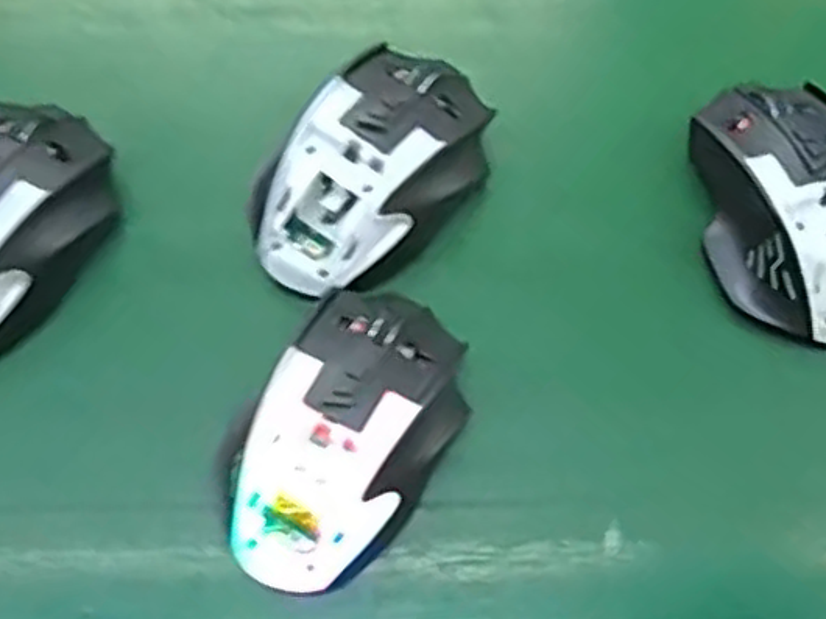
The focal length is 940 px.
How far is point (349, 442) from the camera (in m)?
0.33
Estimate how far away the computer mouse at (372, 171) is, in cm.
38.9
